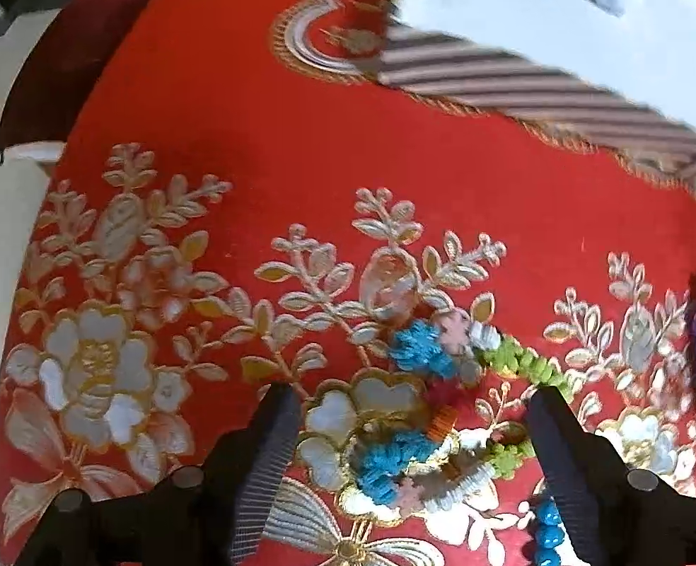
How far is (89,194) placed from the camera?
15.0 cm

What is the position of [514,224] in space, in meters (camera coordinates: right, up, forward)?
(0.062, 0.022, 0.155)

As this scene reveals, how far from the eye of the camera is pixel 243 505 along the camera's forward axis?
7.7 centimetres

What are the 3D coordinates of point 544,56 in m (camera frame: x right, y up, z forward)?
(0.092, 0.112, 0.177)

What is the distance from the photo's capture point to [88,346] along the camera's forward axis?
136mm

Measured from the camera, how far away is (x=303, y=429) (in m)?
0.134

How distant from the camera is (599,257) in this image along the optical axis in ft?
0.506

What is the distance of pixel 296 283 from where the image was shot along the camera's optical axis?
0.145 metres

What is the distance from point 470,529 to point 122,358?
13.3 centimetres

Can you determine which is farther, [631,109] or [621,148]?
[621,148]

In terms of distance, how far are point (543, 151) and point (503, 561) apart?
16.3 centimetres

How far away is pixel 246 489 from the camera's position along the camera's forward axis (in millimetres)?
80

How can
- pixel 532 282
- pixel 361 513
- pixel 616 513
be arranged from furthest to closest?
pixel 532 282 > pixel 361 513 > pixel 616 513

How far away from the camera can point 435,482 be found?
131 millimetres

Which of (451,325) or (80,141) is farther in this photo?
(80,141)

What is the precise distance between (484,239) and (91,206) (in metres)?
0.152

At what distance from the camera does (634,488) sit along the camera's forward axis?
2.50 inches

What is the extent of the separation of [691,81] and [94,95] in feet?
1.086

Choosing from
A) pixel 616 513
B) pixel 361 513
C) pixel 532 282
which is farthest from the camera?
pixel 532 282

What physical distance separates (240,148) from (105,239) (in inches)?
2.43

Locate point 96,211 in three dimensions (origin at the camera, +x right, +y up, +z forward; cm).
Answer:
(-9.9, 2.8, 14.8)

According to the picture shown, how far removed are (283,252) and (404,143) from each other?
2.44 inches
